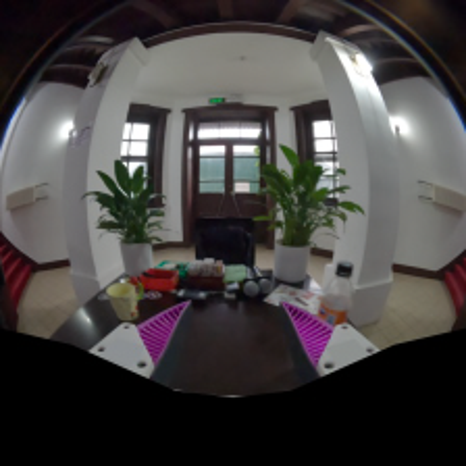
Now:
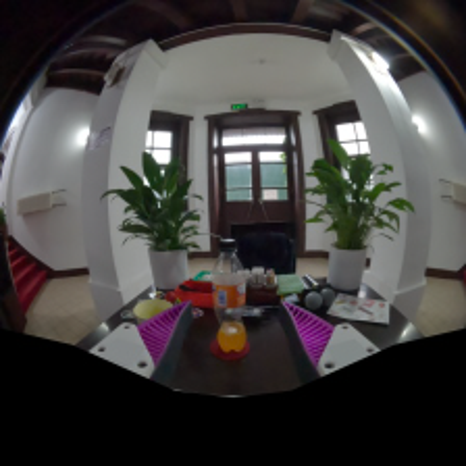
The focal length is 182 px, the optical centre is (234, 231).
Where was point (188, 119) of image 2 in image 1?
[166, 112]
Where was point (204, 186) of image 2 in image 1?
[178, 178]
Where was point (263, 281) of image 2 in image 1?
[212, 270]
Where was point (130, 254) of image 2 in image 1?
[105, 246]
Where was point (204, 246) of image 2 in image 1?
[177, 236]
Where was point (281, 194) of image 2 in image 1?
[253, 187]
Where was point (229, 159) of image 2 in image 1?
[204, 151]
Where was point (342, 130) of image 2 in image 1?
[318, 126]
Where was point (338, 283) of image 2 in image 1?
[281, 276]
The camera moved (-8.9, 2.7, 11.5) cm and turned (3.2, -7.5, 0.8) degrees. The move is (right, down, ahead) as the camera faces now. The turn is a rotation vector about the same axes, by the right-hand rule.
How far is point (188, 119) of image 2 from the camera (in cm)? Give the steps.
Same point in image 1: (166, 112)
Lens distortion: too large to triangulate
Depth ≈ 327.2 cm
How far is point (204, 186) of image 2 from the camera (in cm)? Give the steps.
Same point in image 1: (178, 178)
Lens distortion: small
Without the rotation = (178, 178) rotated by (-3.2, 7.5, -0.8) degrees = (203, 191)
Shift in y = 191 − 186 = 5 px, too small to triangulate
Depth ≈ 352.8 cm
